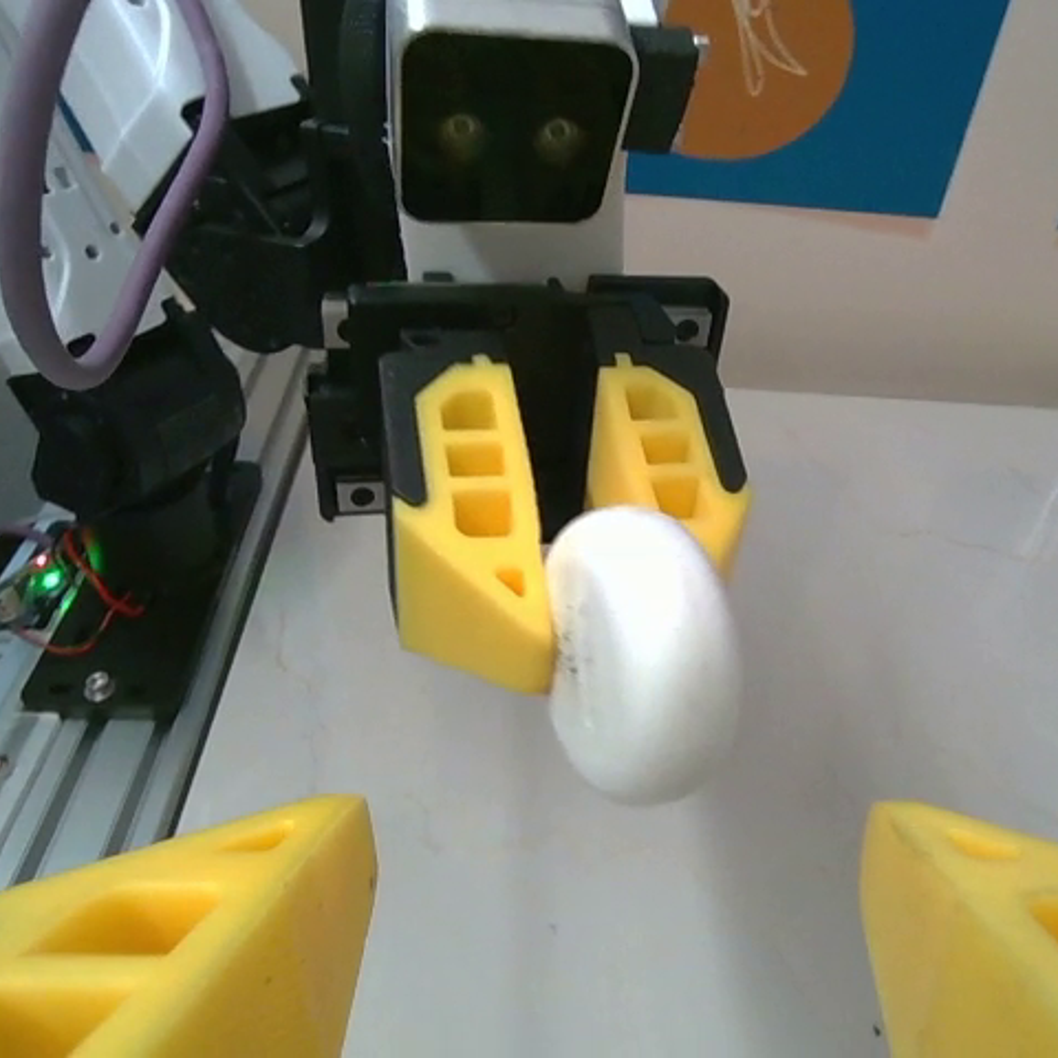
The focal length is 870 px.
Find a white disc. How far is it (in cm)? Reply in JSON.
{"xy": [646, 684], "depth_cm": 12.4}
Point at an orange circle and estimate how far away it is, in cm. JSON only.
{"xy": [770, 82], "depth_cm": 62.8}
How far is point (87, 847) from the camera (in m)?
0.355
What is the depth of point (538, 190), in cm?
17.2
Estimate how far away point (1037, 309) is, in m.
0.768
